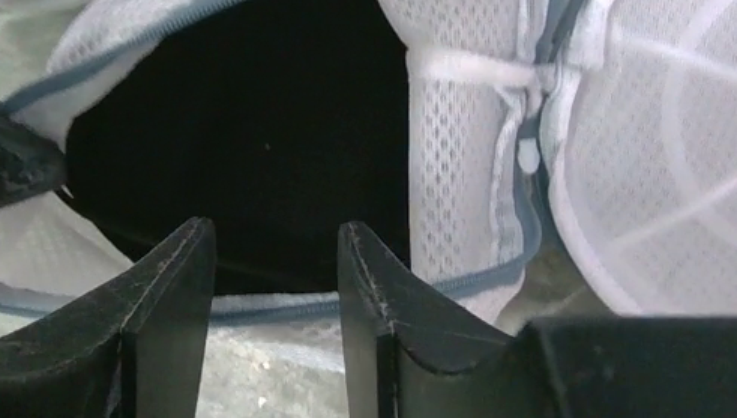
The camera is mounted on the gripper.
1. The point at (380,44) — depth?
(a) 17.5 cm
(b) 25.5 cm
b
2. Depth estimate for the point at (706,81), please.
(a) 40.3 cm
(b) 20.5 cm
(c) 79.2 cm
b
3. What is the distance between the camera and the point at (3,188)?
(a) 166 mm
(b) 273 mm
a
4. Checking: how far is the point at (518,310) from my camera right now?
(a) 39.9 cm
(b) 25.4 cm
b
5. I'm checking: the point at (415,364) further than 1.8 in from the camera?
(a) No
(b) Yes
b
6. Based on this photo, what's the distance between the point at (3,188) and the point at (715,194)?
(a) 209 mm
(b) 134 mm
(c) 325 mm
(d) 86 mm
a
